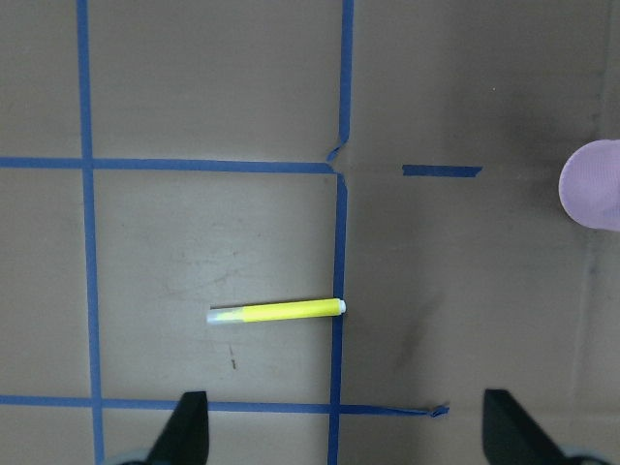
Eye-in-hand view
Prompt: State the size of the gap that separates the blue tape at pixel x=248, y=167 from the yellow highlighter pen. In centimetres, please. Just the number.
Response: 12

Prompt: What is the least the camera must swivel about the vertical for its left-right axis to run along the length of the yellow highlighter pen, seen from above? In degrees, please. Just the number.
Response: 6

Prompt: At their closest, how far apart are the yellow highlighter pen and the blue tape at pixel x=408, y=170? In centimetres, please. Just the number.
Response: 13

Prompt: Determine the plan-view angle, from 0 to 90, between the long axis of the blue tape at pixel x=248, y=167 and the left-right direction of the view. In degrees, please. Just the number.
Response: 1

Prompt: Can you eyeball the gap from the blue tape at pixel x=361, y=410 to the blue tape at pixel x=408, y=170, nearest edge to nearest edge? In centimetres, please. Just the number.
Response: 23

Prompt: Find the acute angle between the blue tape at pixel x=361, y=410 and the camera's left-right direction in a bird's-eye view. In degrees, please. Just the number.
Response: 0

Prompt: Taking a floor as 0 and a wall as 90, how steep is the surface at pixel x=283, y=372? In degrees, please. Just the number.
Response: 0

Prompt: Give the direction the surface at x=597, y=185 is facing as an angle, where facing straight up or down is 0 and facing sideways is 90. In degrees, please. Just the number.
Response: 60

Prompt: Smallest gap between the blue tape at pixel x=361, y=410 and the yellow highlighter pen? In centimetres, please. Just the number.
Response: 10

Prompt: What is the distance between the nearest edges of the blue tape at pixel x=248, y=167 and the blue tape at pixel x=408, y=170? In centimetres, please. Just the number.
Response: 7

